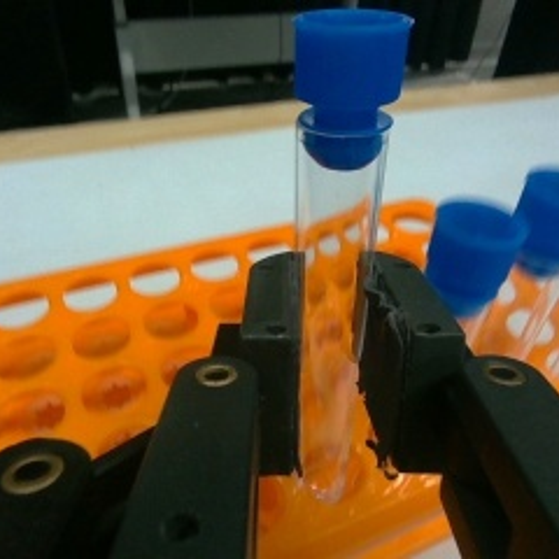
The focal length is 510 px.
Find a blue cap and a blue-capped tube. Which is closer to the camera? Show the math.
Blue cap: pixel (478, 234), depth ≈ 8.9 cm
Blue-capped tube: pixel (352, 40), depth ≈ 5.9 cm
Depths: 5.9 < 8.9
Closer to the camera: blue-capped tube
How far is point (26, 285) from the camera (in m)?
0.176
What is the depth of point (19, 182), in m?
0.321
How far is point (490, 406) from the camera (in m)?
0.064
